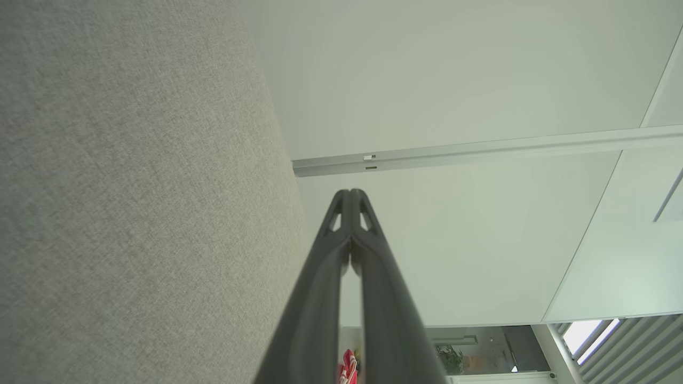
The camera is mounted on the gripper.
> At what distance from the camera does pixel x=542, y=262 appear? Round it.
approximately 83 cm
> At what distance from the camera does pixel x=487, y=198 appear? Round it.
approximately 72 cm
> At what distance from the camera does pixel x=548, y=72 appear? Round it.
approximately 50 cm
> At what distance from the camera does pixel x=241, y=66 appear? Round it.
approximately 30 cm
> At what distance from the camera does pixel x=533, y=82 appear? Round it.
approximately 51 cm
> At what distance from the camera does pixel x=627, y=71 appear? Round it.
approximately 47 cm
